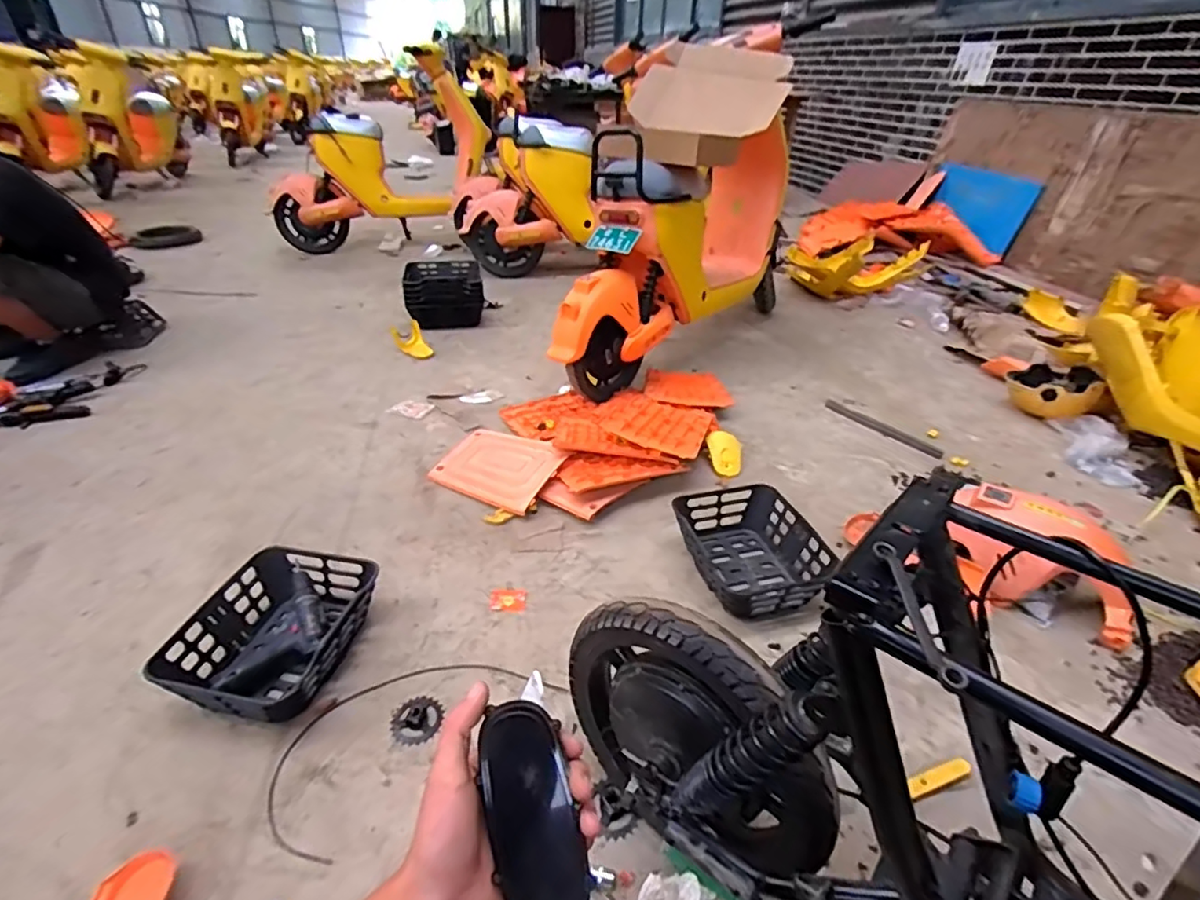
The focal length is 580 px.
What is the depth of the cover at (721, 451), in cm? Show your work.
Edge pixels: (723, 430), (724, 478)
Real size: about 13.7 cm
Size in pixels = sqrt((724 - 723)^2 + (478 - 430)^2) = 48 px
Depth = focal length * real size / size in pixels = 580 * 13.7 / 48 = 165.5 cm
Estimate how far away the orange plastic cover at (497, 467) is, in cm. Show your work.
Edge pixels: (428, 476), (566, 455)
Real size: about 38.0 cm
Size in pixels = sqrt((566 - 428)^2 + (476 - 455)^2) = 140 px
Depth = focal length * real size / size in pixels = 580 * 38.0 / 140 = 157.4 cm
